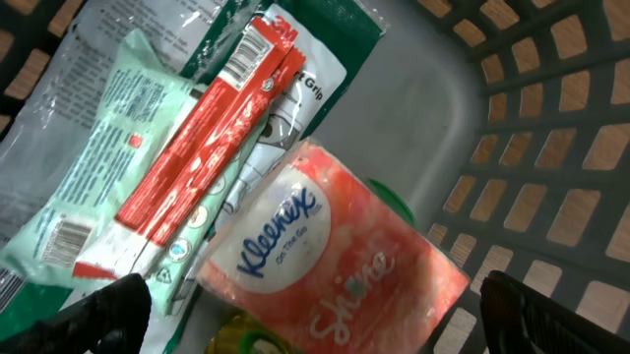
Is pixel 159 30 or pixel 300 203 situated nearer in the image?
pixel 300 203

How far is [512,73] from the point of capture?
0.187 meters

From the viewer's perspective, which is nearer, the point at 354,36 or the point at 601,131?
the point at 601,131

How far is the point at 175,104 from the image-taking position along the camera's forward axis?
155 millimetres

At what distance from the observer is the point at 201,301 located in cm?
19.1

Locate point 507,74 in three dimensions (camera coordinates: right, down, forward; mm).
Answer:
(115, -62, 190)

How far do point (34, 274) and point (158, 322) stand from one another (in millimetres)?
63

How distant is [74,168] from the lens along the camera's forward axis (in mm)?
141

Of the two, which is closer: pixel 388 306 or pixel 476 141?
pixel 388 306

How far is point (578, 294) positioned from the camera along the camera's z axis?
118mm

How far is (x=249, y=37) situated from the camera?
15.8 centimetres

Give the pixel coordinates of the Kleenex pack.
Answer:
(335, 261)

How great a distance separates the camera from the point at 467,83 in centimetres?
21.3

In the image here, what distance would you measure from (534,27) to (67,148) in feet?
0.800

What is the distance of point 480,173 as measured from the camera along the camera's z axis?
19.2 cm

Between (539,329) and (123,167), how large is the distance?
0.164m

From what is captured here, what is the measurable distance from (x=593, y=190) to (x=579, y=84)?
0.188 feet

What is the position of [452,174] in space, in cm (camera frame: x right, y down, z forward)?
(9.0, -0.2, 21.0)
